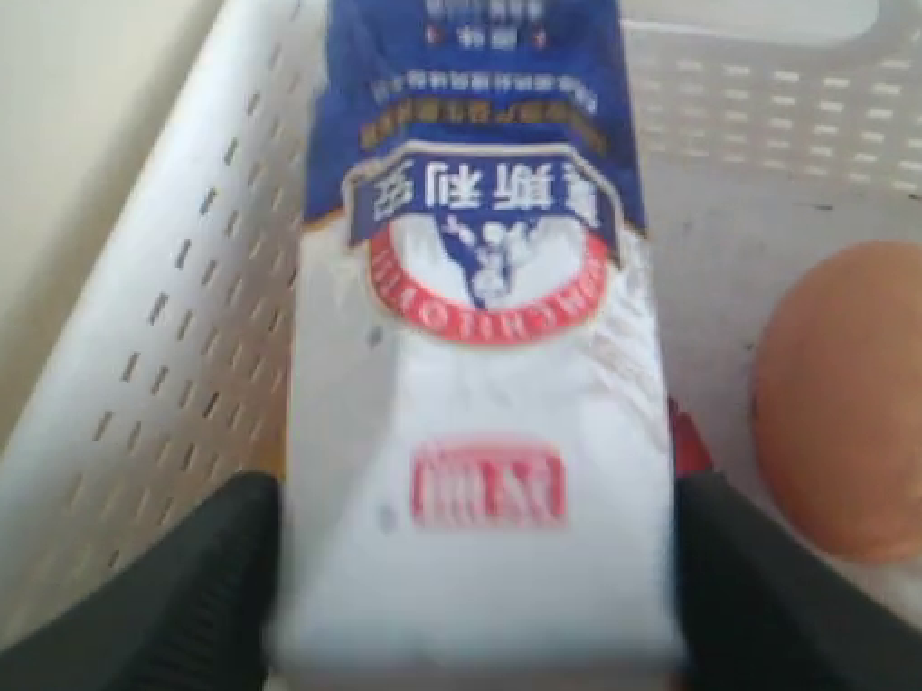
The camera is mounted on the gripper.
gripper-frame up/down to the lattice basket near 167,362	0.010 m up
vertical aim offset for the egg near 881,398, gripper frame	0.006 m up
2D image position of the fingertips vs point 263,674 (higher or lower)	higher
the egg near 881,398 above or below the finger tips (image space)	above
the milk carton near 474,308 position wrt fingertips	0.001 m left, then 0.035 m up, then 0.002 m back
